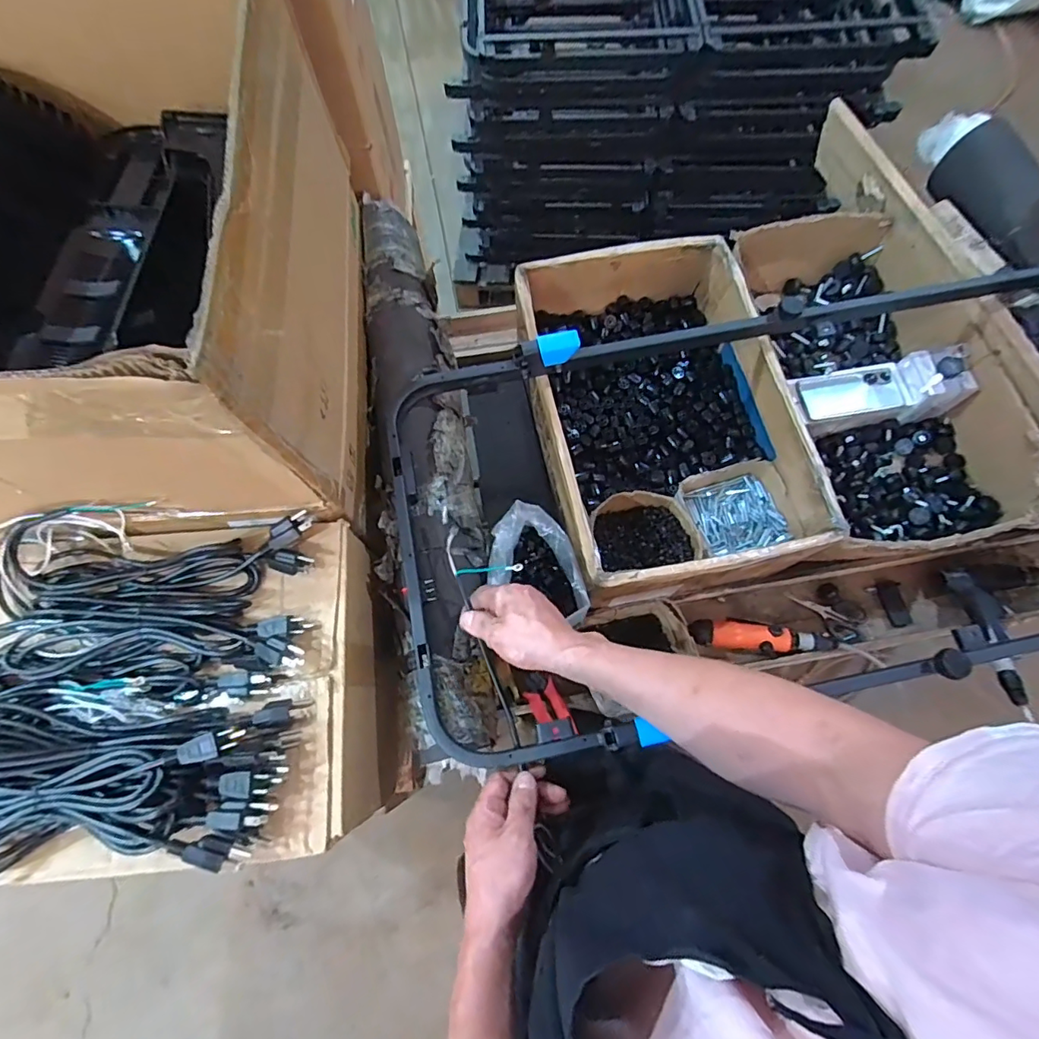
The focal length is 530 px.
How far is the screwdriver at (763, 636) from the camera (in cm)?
81.4
